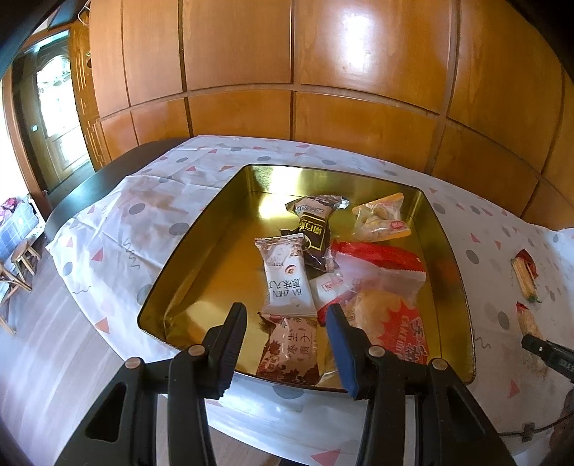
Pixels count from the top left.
camera depth of the spot at pixel (457, 140): 374 millimeters
which farther the spot at pixel (306, 345) or the spot at pixel (131, 344): the spot at pixel (131, 344)
camera range gap the spot at pixel (151, 186) over the spot at pixel (230, 200): 81 millimeters
estimated depth of the spot at pixel (307, 87): 449 millimeters
estimated depth of the spot at pixel (456, 141): 377 millimeters
measured distance the spot at pixel (457, 140) to the spot at pixel (230, 200): 552 millimeters
